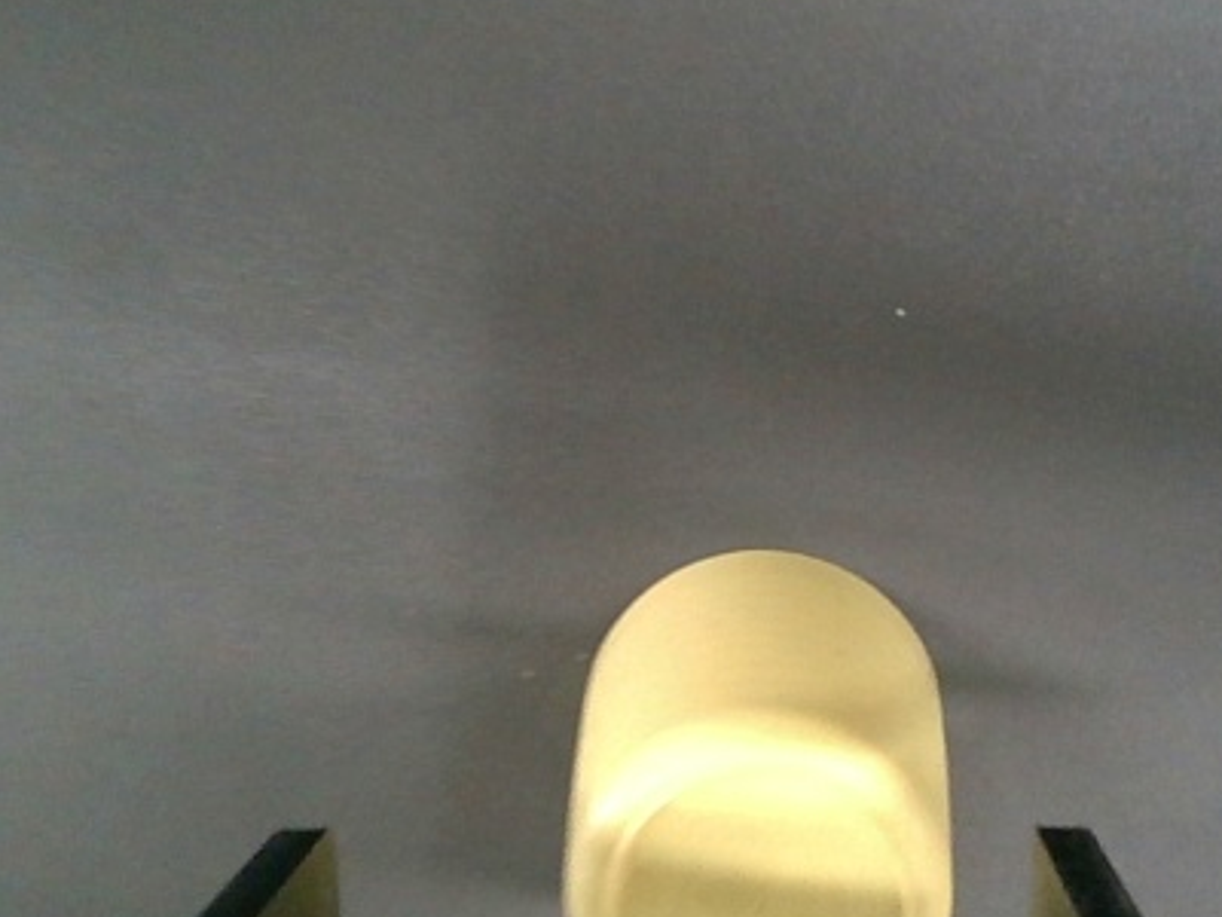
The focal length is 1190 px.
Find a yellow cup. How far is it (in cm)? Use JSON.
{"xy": [762, 869], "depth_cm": 16.3}
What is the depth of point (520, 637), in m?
0.247
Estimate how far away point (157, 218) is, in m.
0.240
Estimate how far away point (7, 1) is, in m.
0.237
